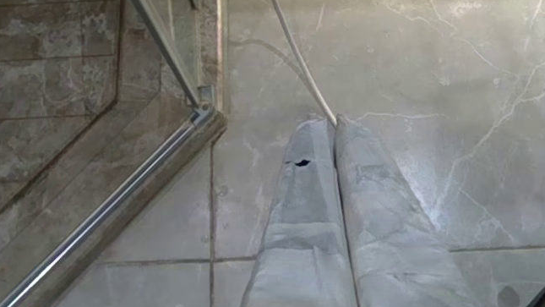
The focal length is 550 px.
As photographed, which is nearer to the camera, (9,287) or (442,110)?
(9,287)

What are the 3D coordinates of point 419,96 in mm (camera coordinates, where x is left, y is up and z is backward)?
(-180, 69, -662)

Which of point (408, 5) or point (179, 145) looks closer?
point (179, 145)

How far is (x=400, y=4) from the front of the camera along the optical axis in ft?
2.29

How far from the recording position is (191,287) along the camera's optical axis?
603 millimetres

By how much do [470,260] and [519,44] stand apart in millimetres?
282

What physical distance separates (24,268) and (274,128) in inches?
12.49

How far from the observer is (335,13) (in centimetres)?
69.6

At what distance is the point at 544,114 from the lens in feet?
2.14

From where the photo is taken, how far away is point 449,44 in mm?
680

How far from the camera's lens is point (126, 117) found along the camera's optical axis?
0.64 metres

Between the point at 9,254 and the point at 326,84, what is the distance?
412 mm

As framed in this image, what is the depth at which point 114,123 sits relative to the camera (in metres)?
0.64

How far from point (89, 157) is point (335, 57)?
0.32 m

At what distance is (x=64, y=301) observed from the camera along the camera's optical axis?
0.60m

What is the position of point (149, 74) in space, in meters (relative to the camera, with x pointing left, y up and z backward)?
(0.150, 0.096, -0.659)

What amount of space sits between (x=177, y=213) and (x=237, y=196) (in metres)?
0.07

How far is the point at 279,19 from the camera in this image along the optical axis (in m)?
0.70

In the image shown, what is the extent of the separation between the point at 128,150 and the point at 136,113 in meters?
0.05

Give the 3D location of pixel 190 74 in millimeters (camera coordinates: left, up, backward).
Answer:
(92, 88, -606)
